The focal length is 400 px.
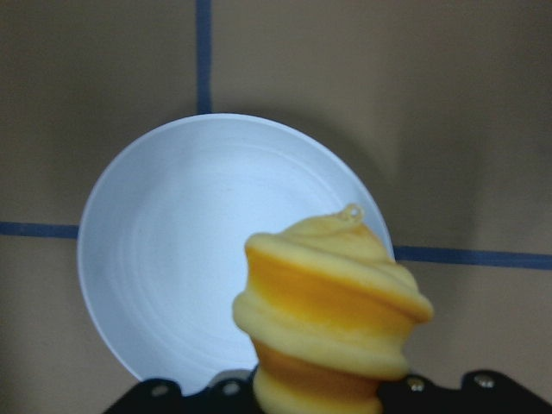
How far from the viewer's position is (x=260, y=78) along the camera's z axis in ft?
0.83

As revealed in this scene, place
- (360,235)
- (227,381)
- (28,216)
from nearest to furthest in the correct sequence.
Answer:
(227,381) → (360,235) → (28,216)

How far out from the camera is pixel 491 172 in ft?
0.81

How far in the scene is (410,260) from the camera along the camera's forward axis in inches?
10.39

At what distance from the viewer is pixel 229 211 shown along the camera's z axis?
0.27 metres

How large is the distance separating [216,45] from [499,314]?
254 mm

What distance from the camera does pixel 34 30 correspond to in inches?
10.43

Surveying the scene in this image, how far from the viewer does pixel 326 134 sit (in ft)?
0.84

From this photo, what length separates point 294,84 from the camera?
25.2 centimetres

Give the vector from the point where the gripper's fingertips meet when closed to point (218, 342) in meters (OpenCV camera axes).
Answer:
(-0.054, 0.040, 0.130)

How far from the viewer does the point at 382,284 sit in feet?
0.39

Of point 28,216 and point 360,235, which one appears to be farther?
point 28,216

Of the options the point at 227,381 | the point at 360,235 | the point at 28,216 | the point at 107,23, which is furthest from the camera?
the point at 28,216

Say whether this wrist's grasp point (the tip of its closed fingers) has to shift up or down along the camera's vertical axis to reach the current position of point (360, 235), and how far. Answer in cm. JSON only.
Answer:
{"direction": "up", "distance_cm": 4.7}

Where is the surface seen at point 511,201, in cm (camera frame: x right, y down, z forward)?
(14.6, -0.4, 25.0)

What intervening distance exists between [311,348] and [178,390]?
0.04 meters

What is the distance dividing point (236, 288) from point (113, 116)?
144mm

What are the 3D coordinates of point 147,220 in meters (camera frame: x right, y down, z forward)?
(-0.089, 0.009, 0.275)

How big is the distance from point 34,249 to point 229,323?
0.510 ft

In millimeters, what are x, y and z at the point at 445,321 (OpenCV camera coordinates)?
(113, 77, 270)

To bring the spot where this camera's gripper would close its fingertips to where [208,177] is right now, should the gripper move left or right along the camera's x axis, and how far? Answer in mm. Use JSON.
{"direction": "left", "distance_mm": 58}

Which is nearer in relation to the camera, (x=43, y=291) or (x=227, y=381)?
(x=227, y=381)

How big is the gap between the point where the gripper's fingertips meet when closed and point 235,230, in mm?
126

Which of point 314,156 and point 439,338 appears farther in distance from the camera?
point 439,338

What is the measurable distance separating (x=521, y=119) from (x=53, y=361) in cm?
37.4

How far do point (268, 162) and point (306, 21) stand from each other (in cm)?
8.9

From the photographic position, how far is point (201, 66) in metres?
0.26
